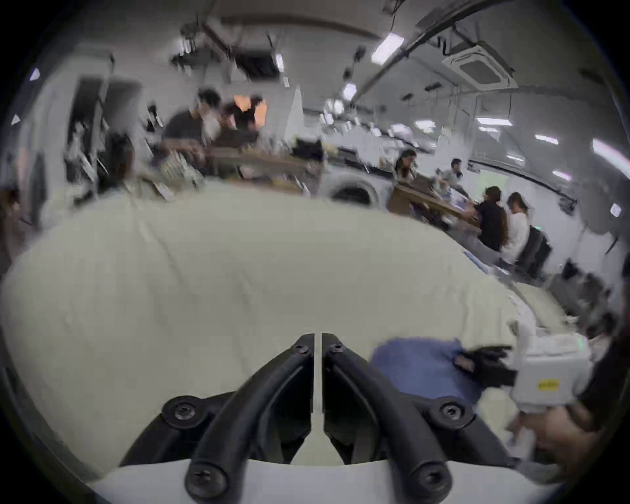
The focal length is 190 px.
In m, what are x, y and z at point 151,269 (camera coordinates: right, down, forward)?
(-0.287, 0.029, 0.246)

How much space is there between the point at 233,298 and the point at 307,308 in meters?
0.11

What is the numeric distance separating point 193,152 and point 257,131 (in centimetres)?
66.7

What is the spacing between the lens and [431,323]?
310mm

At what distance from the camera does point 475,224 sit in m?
1.38

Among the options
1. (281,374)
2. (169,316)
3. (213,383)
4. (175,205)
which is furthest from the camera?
(175,205)

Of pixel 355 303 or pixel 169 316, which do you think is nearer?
pixel 169 316

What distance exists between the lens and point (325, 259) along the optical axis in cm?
41.8

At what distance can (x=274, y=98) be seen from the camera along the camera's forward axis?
4.36 meters

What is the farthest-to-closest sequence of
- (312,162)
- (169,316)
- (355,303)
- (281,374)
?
1. (312,162)
2. (355,303)
3. (169,316)
4. (281,374)

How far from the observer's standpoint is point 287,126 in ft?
16.48

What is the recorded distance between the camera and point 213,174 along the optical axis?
4.522 ft

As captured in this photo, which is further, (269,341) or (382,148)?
(382,148)

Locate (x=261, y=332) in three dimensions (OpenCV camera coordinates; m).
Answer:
(-0.070, 0.104, 0.223)

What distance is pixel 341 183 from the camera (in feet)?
4.36

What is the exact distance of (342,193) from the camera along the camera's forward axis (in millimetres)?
1384

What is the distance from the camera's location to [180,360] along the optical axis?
155 millimetres

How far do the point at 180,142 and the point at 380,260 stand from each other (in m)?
1.59

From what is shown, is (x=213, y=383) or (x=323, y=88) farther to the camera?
(x=323, y=88)

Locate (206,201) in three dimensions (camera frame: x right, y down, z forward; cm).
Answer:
(-38.2, -18.0, 57.0)

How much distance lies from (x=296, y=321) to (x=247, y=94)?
663.3 centimetres

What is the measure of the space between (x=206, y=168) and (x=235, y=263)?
1.50 m

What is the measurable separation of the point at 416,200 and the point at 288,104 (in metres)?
5.47
